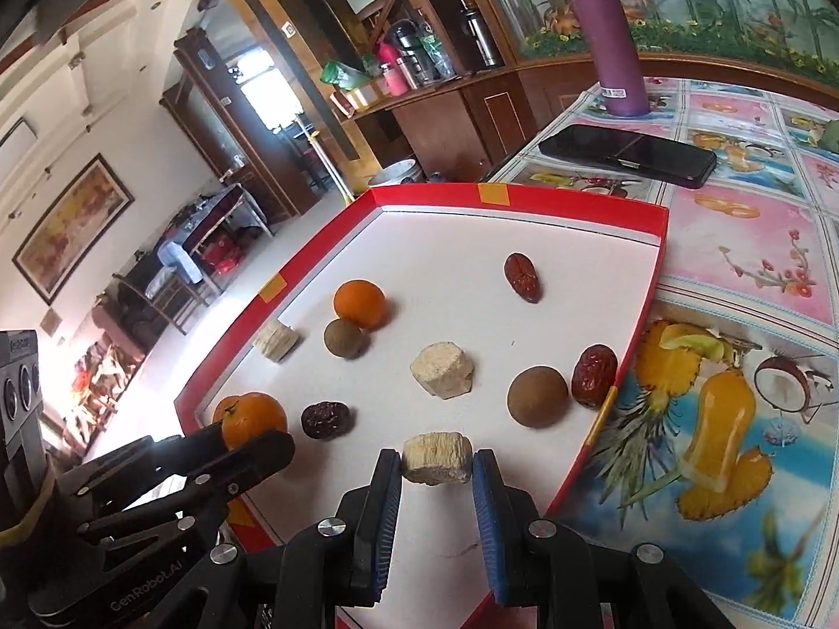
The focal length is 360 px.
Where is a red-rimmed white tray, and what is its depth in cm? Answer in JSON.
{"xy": [436, 247], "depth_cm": 25.1}
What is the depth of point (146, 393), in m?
2.516
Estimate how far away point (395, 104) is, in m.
1.300
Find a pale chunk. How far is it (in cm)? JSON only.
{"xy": [443, 368], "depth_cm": 16.1}
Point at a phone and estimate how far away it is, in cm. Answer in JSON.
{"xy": [654, 157], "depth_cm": 22.5}
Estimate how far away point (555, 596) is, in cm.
5.5
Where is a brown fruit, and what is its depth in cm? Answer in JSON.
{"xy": [596, 371], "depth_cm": 13.4}
